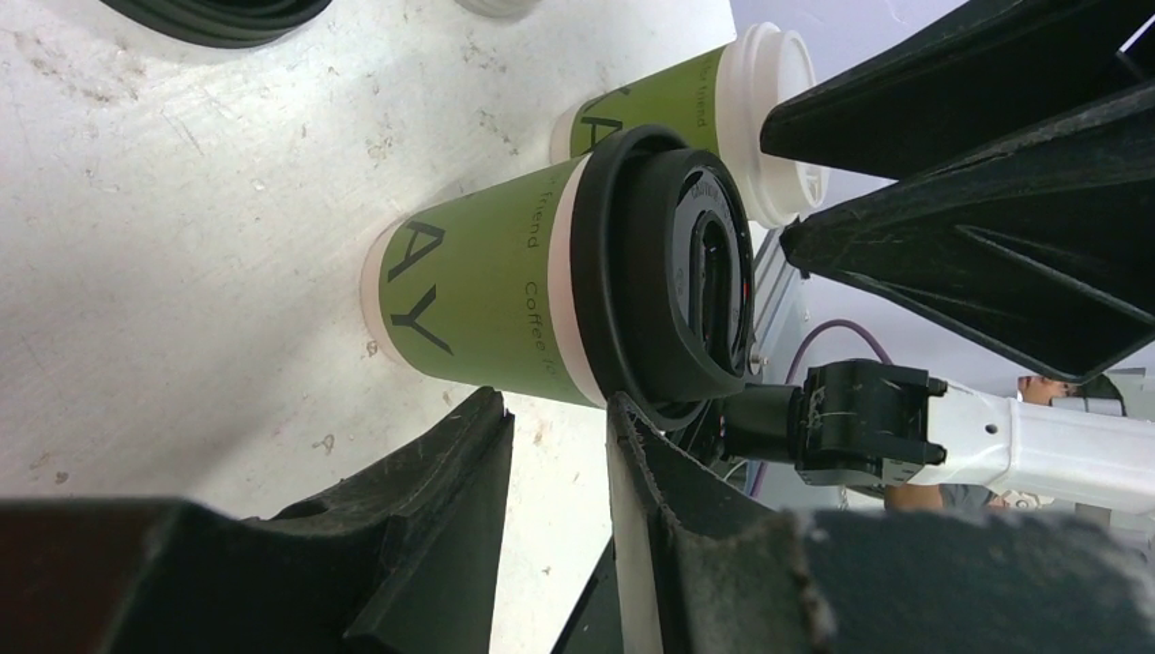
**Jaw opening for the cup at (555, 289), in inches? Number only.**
2.8

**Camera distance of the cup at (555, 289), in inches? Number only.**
5.8

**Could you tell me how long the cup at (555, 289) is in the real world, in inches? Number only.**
4.8

